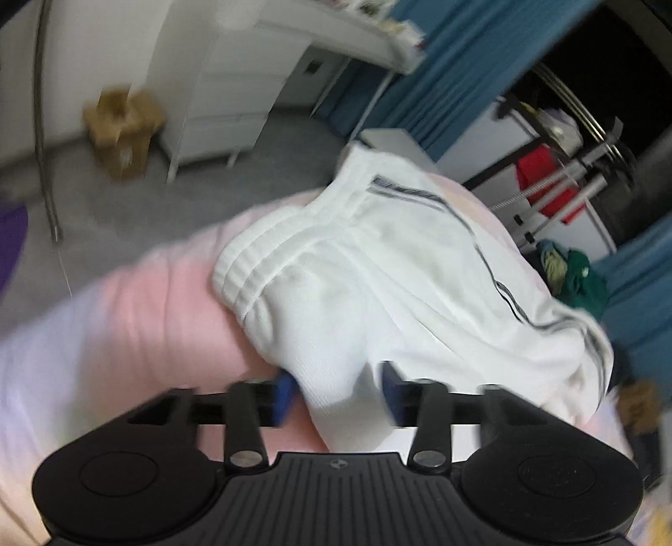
Query: Tell which is farther away: point column 315, row 26 or point column 207, row 48.
Result: point column 315, row 26
Query: How far from the camera would you say point column 389, row 57 is (cm)?
Result: 128.9
Query: Which is further off, point column 302, row 150 or point column 557, row 441?
Result: point column 302, row 150
